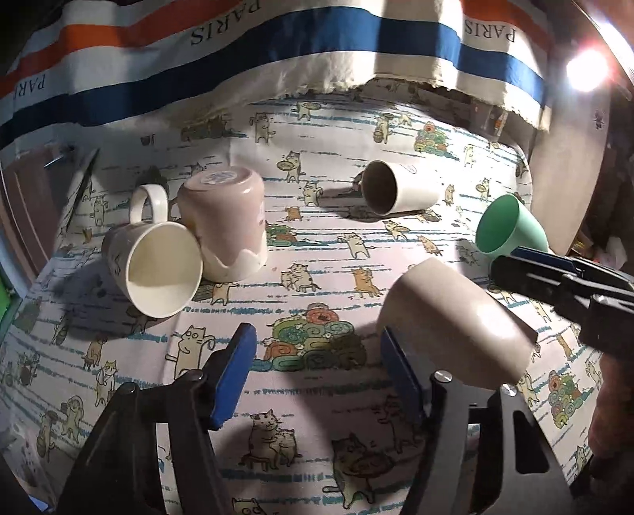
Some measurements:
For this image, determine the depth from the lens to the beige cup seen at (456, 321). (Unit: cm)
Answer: 12.3
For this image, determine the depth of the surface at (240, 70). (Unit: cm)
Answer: 20.7
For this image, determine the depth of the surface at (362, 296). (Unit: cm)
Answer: 22.4
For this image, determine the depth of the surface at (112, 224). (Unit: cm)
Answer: 31.7
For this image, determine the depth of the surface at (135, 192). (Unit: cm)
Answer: 16.3
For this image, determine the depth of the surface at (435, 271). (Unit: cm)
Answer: 15.1
